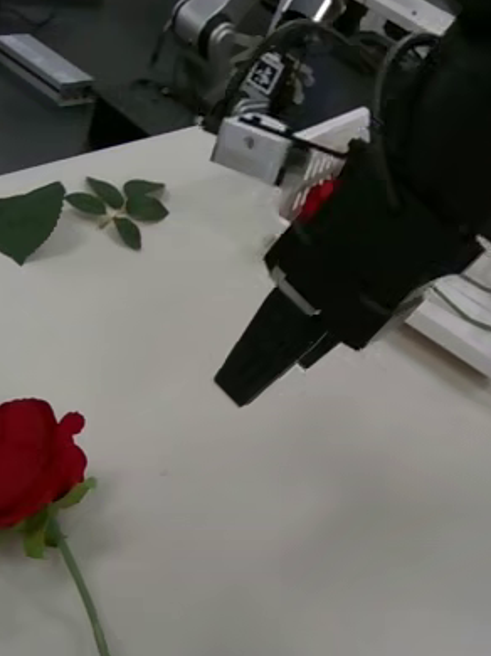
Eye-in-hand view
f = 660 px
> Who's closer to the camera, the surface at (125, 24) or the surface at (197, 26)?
surface at (197, 26)
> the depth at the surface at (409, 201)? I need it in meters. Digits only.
0.29
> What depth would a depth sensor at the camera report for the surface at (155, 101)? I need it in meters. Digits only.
2.55
